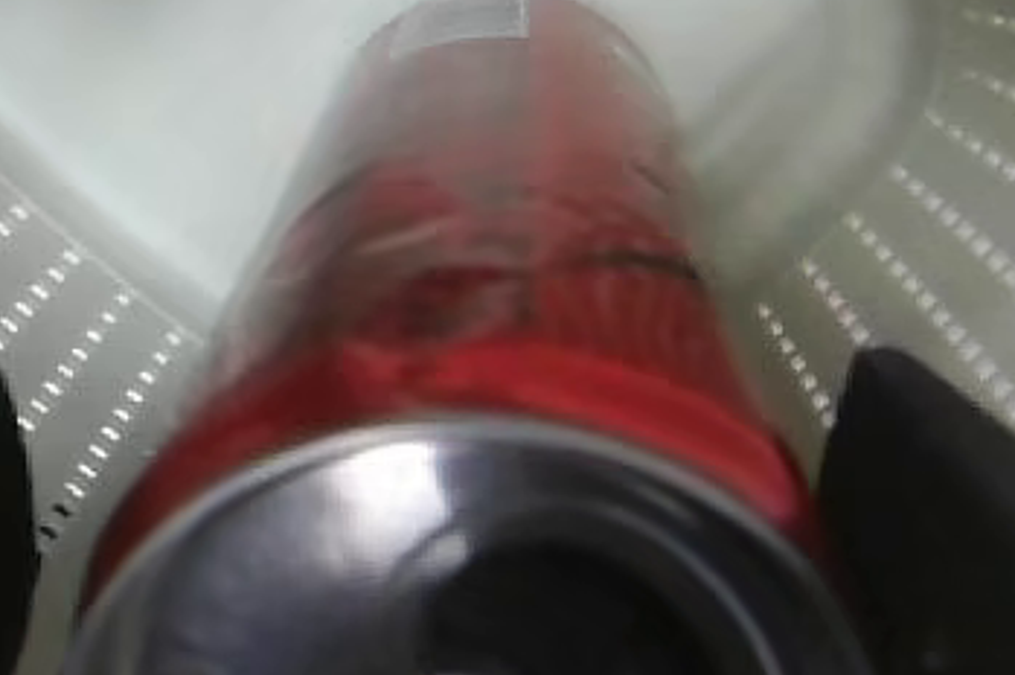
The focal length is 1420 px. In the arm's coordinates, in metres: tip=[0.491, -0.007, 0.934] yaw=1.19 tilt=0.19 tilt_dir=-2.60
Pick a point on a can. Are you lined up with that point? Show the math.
Can: at (367, 653)
Where the gripper would land: (428, 479)
Offset right in the picture ≈ 0.001 m
Offset up in the picture ≈ 0.007 m, after correcting for the viewing angle (in raw pixels, the point is below the landing spot)
Picture right, in the arm's axes = (cos(yaw), sin(yaw)) = (cos(1.19), sin(1.19)) = (0.372, 0.928)
Picture up, in the arm's axes = (-sin(yaw), cos(yaw)) = (-0.928, 0.372)
Move = offset right · picture right + offset up · picture up = 0.001 · (0.372, 0.928) + 0.007 · (-0.928, 0.372) = (-0.006, 0.004) m
New position = tip + move = (0.491, -0.007) + (-0.006, 0.004) = (0.485, -0.003) m
Distance to move = √((-0.006)² + 0.004²) = 0.007 m
Lined up (within 0.02 m)? 0.007 < 0.02, so yes
